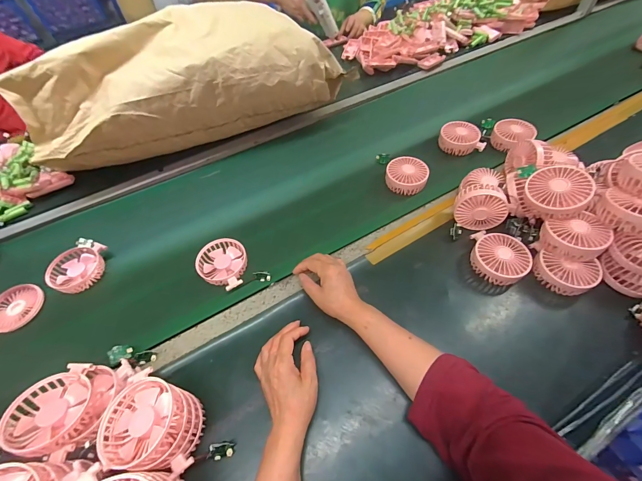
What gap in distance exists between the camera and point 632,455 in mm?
423

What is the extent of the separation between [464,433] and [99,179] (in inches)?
35.28

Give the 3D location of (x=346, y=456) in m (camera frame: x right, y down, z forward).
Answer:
(0.035, 0.296, 0.417)

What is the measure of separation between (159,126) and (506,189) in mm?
749

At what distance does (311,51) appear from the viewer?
75.3 cm

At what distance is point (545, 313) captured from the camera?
1.674 feet

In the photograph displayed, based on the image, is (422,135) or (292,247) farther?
(422,135)

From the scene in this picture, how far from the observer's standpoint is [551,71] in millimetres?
968

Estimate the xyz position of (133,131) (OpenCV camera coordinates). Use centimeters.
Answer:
(-41.8, -24.4, 67.9)

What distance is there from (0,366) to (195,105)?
605 mm

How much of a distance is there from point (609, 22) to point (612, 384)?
1456 millimetres

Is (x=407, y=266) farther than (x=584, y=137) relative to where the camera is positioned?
No

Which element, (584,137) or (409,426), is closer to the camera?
(409,426)

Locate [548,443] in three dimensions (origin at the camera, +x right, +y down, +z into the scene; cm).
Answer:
(22.1, 19.7, 29.5)

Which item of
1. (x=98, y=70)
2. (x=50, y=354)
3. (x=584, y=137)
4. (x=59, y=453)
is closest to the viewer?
(x=59, y=453)

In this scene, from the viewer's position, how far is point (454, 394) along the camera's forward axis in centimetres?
37.4

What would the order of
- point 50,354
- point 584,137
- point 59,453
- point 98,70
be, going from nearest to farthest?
point 59,453, point 50,354, point 98,70, point 584,137

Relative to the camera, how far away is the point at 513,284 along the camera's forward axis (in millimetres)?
528

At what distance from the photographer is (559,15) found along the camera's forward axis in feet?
4.060

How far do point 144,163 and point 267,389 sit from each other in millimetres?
639

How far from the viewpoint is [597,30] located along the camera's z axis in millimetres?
1138

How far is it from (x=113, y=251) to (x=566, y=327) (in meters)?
0.853

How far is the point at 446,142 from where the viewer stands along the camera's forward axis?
739mm
